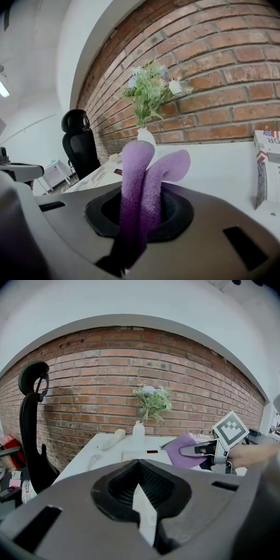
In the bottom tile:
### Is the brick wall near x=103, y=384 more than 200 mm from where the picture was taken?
yes

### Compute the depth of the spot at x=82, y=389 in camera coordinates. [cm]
Approximately 43.1 cm.

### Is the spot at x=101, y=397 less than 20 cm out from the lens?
no

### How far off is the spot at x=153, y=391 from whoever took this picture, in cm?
I'd say 36.0 cm.

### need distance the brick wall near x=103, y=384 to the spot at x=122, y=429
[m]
~0.300 m

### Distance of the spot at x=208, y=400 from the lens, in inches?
About 20.6 in from the camera.

